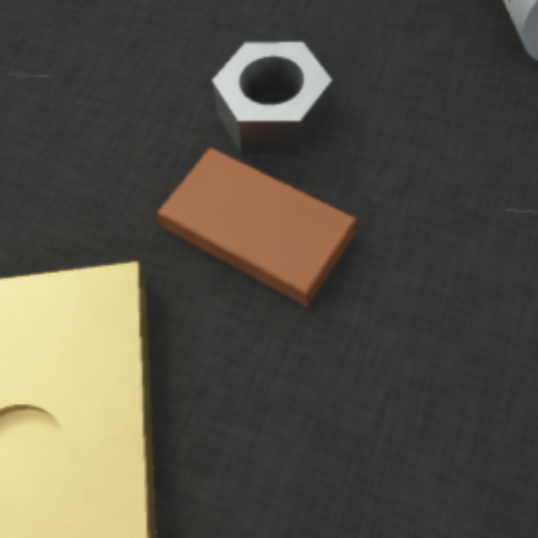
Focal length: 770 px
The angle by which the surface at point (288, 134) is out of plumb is 0°.
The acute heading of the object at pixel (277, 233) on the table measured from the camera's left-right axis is 32°.
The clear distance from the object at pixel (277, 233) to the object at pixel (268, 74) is 0.9 centimetres.
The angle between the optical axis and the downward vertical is 28°.
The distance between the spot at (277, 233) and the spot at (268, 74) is 7.3 centimetres.
